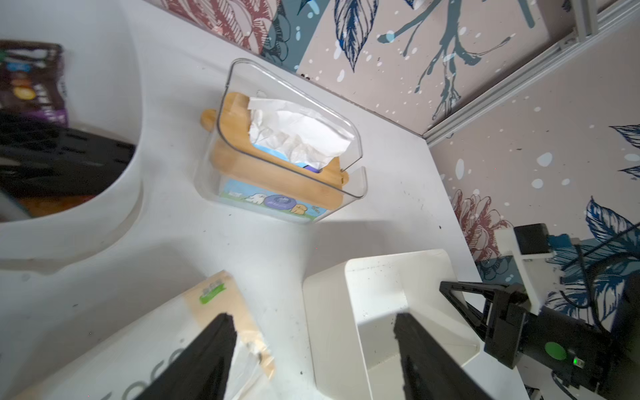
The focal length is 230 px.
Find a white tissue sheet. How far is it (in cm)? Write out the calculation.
Position in the image: (290, 128)
Endpoints: (251, 111), (340, 154)
Size in the image = √((340 − 251)² + (154 − 111)²) = 99 px
True size ≈ 11.6 cm
Distance = focal length × true size ÷ size in the image = 230 × 11.6 ÷ 99 = 26.9 cm
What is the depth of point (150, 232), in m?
0.222
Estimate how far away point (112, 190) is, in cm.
12.7
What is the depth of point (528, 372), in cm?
58.7
